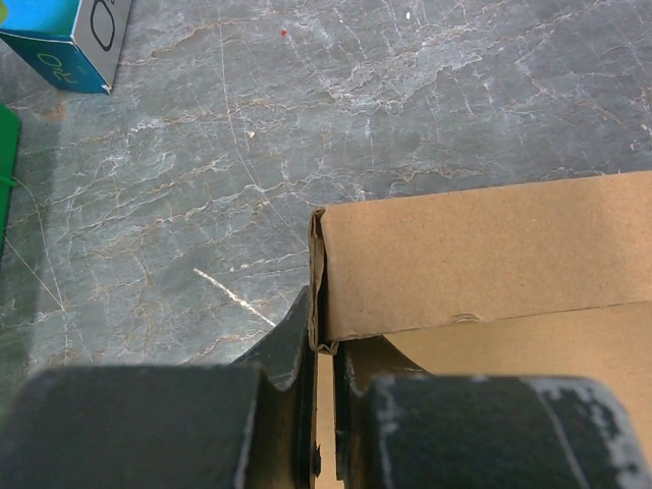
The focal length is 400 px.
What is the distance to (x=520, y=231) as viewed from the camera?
0.280ft

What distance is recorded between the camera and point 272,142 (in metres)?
0.236

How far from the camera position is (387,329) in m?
0.080

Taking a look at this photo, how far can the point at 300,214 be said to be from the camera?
0.227 m

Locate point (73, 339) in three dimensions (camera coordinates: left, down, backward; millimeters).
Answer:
(140, 51, -214)

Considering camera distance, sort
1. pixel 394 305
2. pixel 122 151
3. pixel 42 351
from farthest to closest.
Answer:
pixel 122 151 > pixel 42 351 > pixel 394 305

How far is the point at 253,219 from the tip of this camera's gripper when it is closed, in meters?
0.094

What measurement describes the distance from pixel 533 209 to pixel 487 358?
136 millimetres

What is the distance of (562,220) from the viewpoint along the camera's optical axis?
0.086 m

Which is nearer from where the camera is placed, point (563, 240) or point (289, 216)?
point (563, 240)

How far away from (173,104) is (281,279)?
0.127m

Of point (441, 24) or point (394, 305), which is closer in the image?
point (394, 305)

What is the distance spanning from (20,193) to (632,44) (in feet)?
1.253

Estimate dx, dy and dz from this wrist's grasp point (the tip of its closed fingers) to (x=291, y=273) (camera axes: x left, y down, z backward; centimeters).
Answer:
(2.0, -0.4, -7.1)

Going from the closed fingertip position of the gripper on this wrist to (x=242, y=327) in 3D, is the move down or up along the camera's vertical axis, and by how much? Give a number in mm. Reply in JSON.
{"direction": "down", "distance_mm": 25}

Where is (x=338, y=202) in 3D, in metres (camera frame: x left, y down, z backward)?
(-0.004, -0.025, -0.228)

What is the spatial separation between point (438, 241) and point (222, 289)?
15.9 cm

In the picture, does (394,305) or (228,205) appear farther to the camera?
(228,205)

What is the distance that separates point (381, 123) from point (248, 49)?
0.318 ft

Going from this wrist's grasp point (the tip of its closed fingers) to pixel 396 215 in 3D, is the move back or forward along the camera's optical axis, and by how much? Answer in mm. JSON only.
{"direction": "back", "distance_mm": 62}

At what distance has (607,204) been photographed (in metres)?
0.087

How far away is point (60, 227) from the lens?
0.743ft

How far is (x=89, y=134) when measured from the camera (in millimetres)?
238

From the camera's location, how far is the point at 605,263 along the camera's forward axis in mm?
83

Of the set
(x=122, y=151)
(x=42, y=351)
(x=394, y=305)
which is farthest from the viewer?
(x=122, y=151)

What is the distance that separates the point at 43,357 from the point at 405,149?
0.758ft

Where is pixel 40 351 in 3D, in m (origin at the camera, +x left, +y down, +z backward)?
(0.157, 0.057, -0.213)
